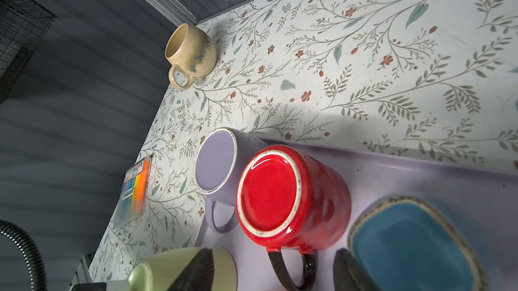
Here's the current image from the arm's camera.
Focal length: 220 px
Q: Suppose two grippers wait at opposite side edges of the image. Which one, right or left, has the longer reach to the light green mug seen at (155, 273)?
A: right
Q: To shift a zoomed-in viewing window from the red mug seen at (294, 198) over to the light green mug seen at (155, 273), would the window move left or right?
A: left
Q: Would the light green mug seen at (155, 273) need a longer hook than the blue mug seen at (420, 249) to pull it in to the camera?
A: yes
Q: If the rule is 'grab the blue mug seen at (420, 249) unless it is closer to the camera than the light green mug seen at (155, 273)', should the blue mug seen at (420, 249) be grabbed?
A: no
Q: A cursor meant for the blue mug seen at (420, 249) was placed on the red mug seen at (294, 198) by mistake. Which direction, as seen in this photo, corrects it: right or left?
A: right
